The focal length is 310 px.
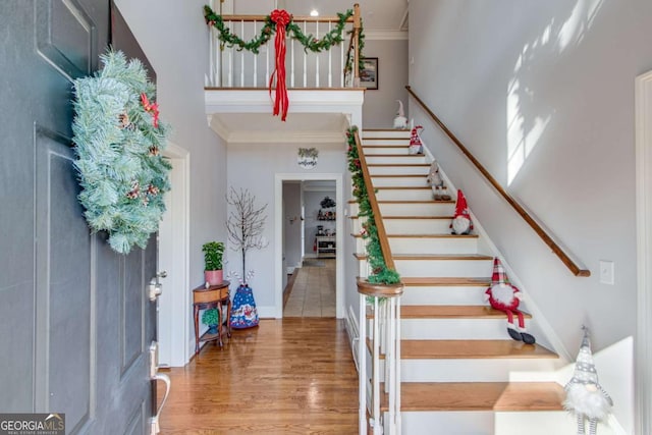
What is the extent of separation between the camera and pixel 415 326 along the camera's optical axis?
90.0 inches

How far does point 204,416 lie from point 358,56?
378 centimetres

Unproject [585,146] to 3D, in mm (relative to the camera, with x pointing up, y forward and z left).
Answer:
(428, 1852, -1558)

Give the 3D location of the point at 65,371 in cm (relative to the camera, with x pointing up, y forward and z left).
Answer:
(-32, 63, 53)

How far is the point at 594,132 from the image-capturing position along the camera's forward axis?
1.79m

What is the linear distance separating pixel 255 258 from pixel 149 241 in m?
3.54

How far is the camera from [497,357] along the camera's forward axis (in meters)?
2.04

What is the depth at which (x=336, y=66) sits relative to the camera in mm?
4891

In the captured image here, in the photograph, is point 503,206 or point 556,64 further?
point 503,206

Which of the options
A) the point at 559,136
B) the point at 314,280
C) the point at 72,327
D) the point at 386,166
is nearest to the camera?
the point at 72,327

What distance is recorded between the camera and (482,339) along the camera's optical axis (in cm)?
230

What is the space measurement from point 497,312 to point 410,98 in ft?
13.4

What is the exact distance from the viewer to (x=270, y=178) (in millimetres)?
4684

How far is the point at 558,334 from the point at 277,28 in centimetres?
380

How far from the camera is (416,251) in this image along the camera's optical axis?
3.05 metres

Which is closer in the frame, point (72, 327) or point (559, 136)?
point (72, 327)

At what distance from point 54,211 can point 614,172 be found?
7.69 ft

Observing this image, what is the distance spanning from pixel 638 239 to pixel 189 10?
12.9ft

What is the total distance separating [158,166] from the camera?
930 millimetres

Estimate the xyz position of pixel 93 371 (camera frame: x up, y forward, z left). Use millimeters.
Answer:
(-370, 742, 561)

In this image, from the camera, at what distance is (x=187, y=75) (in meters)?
3.03

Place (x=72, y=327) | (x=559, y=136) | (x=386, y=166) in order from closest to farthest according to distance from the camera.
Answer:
(x=72, y=327) < (x=559, y=136) < (x=386, y=166)
